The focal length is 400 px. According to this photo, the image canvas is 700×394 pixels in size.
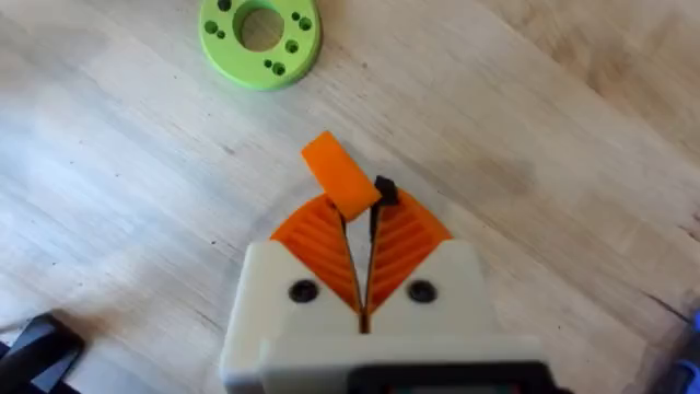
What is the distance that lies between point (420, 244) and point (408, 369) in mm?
73

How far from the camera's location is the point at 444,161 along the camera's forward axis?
1.127ft

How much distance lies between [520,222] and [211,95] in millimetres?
284

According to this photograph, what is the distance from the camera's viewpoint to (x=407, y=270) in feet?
0.500

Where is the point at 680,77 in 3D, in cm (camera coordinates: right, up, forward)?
(28.9, 10.1, 35.4)

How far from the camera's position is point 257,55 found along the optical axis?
313mm

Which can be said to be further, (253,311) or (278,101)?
(278,101)

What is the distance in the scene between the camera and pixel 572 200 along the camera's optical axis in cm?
35.0

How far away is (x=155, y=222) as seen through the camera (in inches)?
13.07

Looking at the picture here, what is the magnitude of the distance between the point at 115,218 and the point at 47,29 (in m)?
0.163

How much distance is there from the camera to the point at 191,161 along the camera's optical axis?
1.091 feet

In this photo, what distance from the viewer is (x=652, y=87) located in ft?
1.157

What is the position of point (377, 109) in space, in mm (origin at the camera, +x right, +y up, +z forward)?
(20, 69, 340)

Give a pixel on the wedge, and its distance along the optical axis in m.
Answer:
[340, 178], 0.190 m

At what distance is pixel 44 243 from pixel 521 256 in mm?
400

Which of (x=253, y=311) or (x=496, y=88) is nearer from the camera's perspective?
(x=253, y=311)

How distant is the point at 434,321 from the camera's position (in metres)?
0.120
